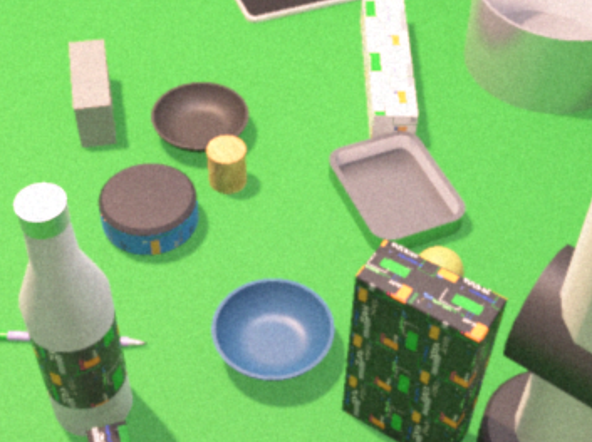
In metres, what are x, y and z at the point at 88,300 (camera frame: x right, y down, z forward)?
(-0.135, 0.052, 0.652)

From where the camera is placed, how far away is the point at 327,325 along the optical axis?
0.800 m

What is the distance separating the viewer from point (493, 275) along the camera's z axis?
865 mm

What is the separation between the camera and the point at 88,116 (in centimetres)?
93.0

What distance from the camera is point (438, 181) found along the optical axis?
918mm

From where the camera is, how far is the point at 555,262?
621mm

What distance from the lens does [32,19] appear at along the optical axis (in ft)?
3.554

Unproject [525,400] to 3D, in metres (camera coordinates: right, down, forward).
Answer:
(0.161, 0.126, 0.697)

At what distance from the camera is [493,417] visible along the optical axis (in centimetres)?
73.3

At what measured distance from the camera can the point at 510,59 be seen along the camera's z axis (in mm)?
970

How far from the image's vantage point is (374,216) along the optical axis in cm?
90.3

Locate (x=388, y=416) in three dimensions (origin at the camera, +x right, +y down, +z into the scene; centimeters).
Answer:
(6.8, 14.4, 73.9)

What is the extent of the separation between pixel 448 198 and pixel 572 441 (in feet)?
0.966
